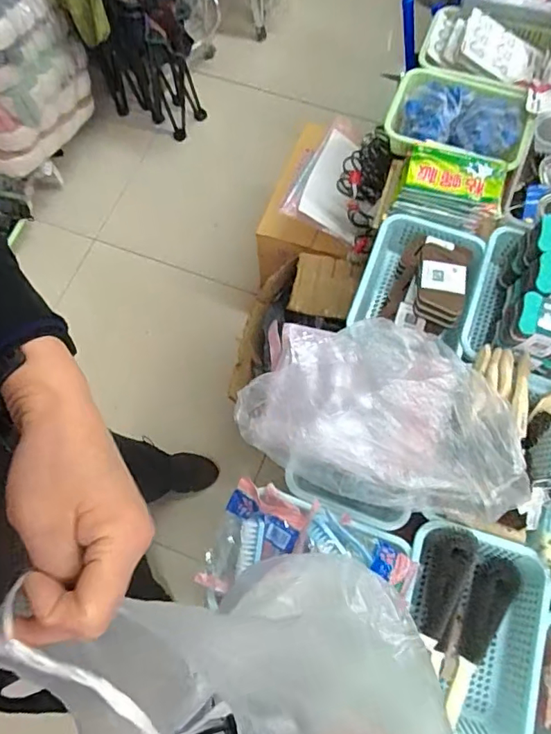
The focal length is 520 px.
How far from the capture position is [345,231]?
137.4cm

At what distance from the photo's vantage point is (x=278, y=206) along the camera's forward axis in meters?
1.403

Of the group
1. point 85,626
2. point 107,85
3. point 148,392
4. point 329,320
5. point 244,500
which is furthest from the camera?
point 107,85

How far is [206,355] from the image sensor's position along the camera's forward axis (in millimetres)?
1617

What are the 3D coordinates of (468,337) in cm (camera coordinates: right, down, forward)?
(37.6, -5.6, 102.9)

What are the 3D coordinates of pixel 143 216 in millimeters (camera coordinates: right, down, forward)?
(-482, -547, 1914)

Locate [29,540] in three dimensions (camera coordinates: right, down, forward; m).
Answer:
(-0.132, 0.093, 0.274)

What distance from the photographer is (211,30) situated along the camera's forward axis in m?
1.975

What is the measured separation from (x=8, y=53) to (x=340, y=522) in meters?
1.527

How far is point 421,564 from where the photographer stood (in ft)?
2.808

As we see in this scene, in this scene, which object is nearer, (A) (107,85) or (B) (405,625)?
(B) (405,625)

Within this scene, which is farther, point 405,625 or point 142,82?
point 142,82

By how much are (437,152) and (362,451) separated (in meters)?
0.722

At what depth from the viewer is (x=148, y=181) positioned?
1.918m

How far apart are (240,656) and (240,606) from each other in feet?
0.190

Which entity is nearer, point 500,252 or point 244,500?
point 244,500

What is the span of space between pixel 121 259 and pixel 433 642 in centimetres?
146.3

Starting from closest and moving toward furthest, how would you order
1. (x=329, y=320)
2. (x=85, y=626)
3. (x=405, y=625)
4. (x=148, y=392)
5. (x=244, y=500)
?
(x=85, y=626)
(x=405, y=625)
(x=244, y=500)
(x=329, y=320)
(x=148, y=392)

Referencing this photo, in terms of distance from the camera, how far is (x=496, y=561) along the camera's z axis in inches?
36.57

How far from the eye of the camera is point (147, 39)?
155.5 centimetres

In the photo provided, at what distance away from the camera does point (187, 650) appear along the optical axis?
60.4cm

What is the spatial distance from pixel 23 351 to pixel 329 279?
104.6cm

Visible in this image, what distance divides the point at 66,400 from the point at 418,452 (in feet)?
2.116
